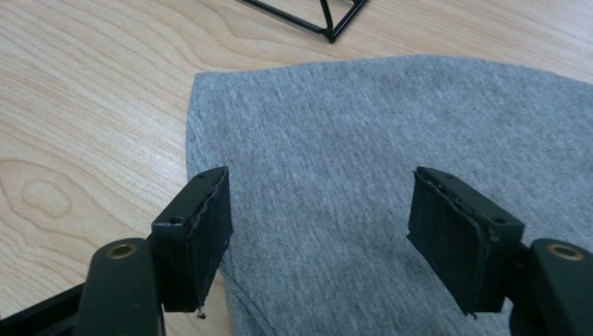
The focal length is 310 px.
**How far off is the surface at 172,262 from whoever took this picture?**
6 centimetres

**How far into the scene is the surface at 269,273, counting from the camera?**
11 centimetres

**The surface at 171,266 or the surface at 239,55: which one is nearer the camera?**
The surface at 171,266

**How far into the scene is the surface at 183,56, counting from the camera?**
16 centimetres

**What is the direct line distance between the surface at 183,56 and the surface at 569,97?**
19 centimetres

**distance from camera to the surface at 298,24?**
17 centimetres

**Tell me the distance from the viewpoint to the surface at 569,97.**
14 centimetres

